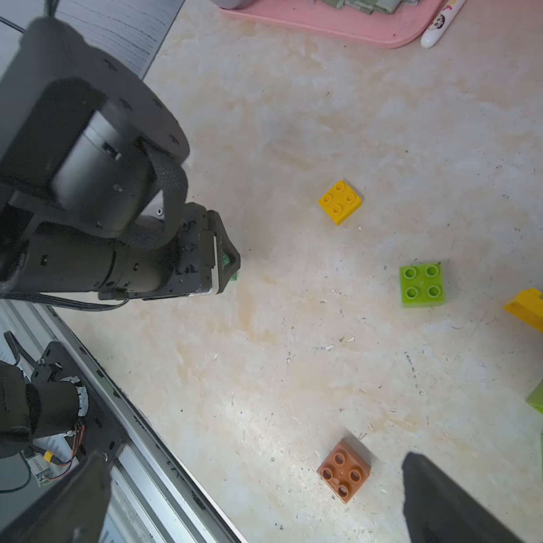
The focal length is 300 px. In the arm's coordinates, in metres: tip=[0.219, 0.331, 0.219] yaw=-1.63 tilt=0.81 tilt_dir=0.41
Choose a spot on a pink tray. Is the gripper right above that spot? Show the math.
Pink tray: at (378, 29)
Spot straight below the gripper: (355, 401)
Gap right in the image ≈ 0.051 m
Gap up in the image ≈ 0.359 m
Image right, in the arm's axes = (cos(yaw), sin(yaw)) = (cos(-1.63), sin(-1.63)) = (-0.059, -0.998)
Image up, in the arm's axes = (-sin(yaw), cos(yaw)) = (0.998, -0.059)
Move = gap right * image right + gap up * image up = 0.051 * (-0.059, -0.998) + 0.359 * (0.998, -0.059) = (0.355, -0.072) m
New position = tip + move = (0.219, 0.331) + (0.355, -0.072) = (0.574, 0.259) m
Distance to move = sqrt(0.355^2 + (-0.072)^2) = 0.362 m
Lined up (within 0.02 m)? 0.362 >= 0.02, so no
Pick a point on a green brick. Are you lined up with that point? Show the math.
Green brick: at (423, 292)
Spot straight below the gripper: (355, 401)
Gap right in the image ≈ 0.064 m
Gap up in the image ≈ 0.085 m
Image right, in the arm's axes = (cos(yaw), sin(yaw)) = (cos(-1.63), sin(-1.63)) = (-0.059, -0.998)
Image up, in the arm's axes = (-sin(yaw), cos(yaw)) = (0.998, -0.059)
Move = gap right * image right + gap up * image up = 0.064 * (-0.059, -0.998) + 0.085 * (0.998, -0.059) = (0.081, -0.069) m
New position = tip + move = (0.219, 0.331) + (0.081, -0.069) = (0.300, 0.262) m
Distance to move = sqrt(0.081^2 + (-0.069)^2) = 0.106 m
Lined up (within 0.02 m)? 0.106 >= 0.02, so no
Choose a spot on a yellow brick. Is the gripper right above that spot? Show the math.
Yellow brick: at (342, 200)
Spot straight below the gripper: (355, 401)
Gap right in the image ≈ 0.002 m
Gap up in the image ≈ 0.180 m
Image right, in the arm's axes = (cos(yaw), sin(yaw)) = (cos(-1.63), sin(-1.63)) = (-0.059, -0.998)
Image up, in the arm's axes = (-sin(yaw), cos(yaw)) = (0.998, -0.059)
Move = gap right * image right + gap up * image up = 0.002 * (-0.059, -0.998) + 0.180 * (0.998, -0.059) = (0.180, -0.013) m
New position = tip + move = (0.219, 0.331) + (0.180, -0.013) = (0.399, 0.318) m
Distance to move = sqrt(0.180^2 + (-0.013)^2) = 0.180 m
Lined up (within 0.02 m)? 0.180 >= 0.02, so no
